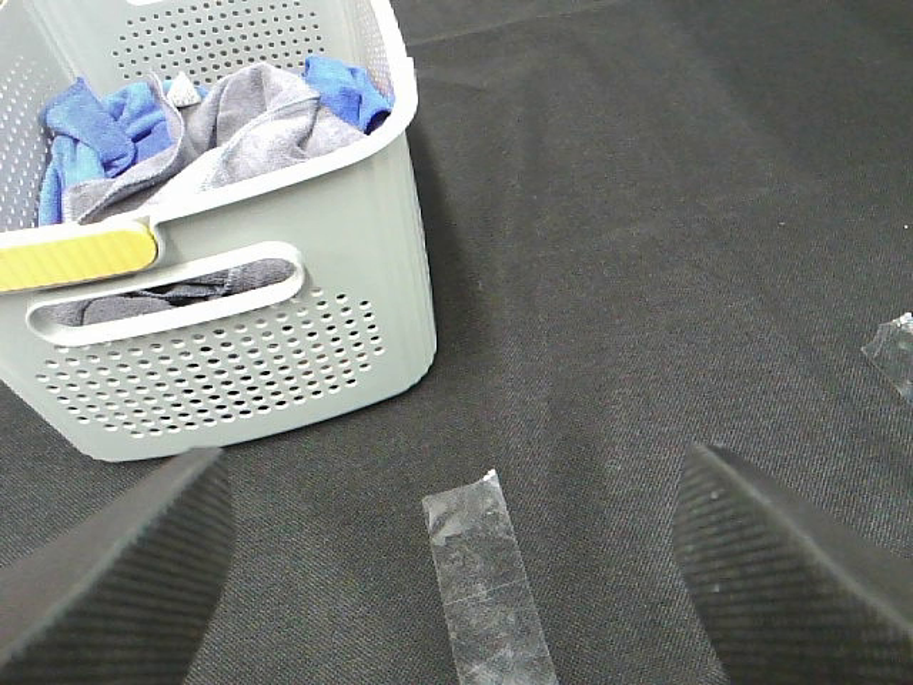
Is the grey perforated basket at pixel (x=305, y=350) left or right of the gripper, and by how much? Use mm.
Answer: left 75 millimeters
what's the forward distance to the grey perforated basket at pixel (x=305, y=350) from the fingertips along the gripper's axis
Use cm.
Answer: roughly 24.1 centimeters
